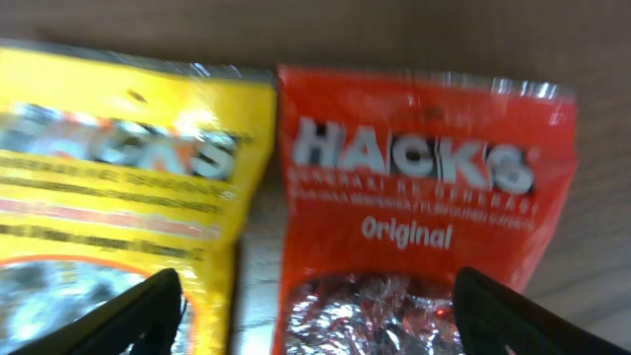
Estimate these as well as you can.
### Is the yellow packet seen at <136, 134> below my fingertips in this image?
No.

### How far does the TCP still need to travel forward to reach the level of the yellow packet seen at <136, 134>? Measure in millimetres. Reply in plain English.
Looking down the gripper's axis, the fingertips are behind the yellow packet seen at <136, 134> by 42 millimetres.

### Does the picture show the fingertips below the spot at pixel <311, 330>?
No.

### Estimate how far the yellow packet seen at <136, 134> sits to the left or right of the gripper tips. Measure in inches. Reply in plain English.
The left/right displacement of the yellow packet seen at <136, 134> relative to the tool tip is 2.6 inches to the left.

